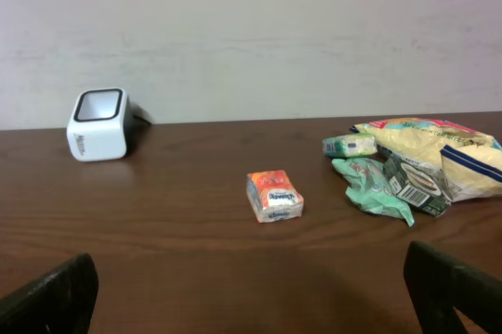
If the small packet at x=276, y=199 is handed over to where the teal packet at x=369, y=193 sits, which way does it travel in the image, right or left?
Right.
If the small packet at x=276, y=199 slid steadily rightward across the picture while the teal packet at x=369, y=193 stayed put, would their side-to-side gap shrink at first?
Yes.
